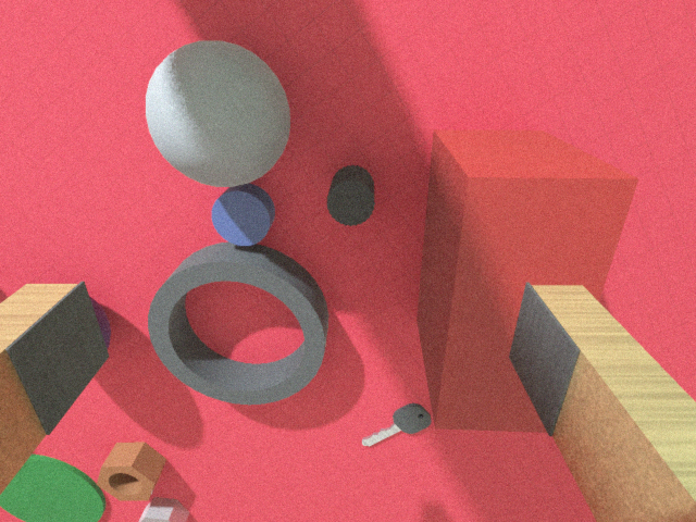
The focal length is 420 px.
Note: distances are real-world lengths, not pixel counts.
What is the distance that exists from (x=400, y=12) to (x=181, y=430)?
0.298m

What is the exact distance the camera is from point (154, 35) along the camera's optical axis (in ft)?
0.610

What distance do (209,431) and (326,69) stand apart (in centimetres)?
25.5

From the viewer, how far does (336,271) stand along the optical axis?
9.32 inches

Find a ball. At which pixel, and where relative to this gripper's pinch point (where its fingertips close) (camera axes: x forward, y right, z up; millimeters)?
(218, 113), offset (42, -35, 67)

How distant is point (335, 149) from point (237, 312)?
11.6cm

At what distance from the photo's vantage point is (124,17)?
183 millimetres

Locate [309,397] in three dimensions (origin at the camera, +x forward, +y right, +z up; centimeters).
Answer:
(28.3, -2.6, -9.2)

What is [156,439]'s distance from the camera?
31.0cm

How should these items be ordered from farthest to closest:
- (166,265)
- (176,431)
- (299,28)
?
1. (176,431)
2. (166,265)
3. (299,28)

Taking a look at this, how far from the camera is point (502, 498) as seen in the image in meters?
0.322

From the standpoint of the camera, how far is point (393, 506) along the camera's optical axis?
33.3 cm

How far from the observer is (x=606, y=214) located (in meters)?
0.132

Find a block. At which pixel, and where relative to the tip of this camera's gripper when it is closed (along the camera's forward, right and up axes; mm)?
(498, 245), offset (33, 60, 20)

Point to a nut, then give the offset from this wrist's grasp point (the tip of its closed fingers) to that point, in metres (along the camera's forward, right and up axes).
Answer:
[135,464], offset (0.191, -0.140, -0.129)

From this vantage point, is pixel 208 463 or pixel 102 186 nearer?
pixel 102 186

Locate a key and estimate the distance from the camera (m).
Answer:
(402,422), 0.285 m

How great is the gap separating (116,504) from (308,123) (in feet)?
1.157

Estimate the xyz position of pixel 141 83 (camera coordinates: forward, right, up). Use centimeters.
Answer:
(19.5, -9.6, 8.3)

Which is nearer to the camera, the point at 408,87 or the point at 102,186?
the point at 408,87

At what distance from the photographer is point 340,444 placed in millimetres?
303

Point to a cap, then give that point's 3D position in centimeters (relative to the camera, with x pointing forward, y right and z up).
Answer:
(351,196), at (18.9, 0.2, 2.9)
